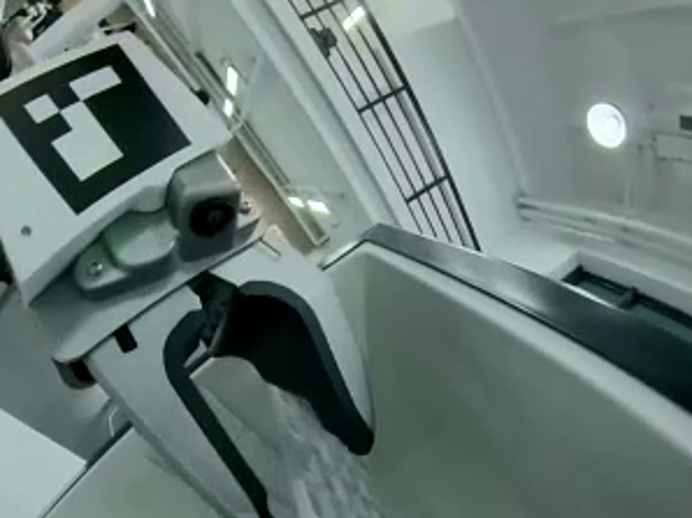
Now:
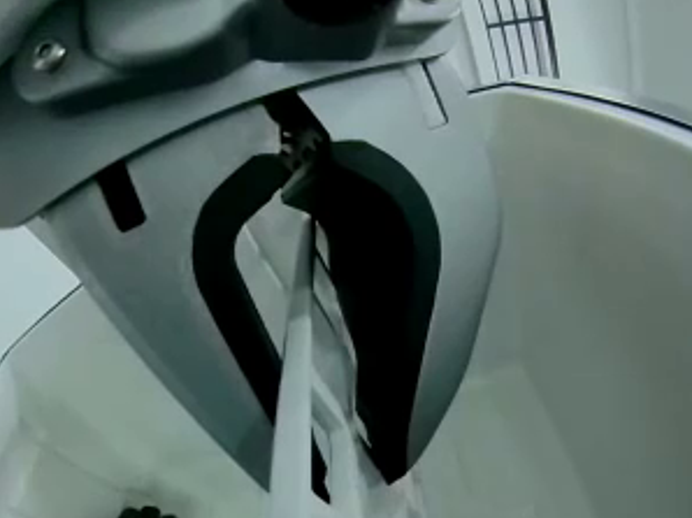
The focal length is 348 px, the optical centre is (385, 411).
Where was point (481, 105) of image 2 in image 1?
[349, 264]
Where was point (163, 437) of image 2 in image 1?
out of view
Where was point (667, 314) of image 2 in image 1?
[490, 389]
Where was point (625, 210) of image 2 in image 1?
[446, 332]
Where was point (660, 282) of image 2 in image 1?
[478, 372]
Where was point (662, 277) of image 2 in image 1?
[478, 369]
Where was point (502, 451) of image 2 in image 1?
[456, 500]
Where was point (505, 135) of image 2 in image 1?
[371, 281]
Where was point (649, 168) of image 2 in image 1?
[444, 309]
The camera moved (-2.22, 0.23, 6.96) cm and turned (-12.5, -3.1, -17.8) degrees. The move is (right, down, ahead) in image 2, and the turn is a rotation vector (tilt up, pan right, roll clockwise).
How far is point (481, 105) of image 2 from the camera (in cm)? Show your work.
Same point in image 1: (349, 264)
Lens distortion: too large to triangulate
Estimated depth: about 14.4 cm
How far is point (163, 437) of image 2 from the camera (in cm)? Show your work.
Same point in image 1: out of view, so can't triangulate
Estimated depth: about 30.9 cm
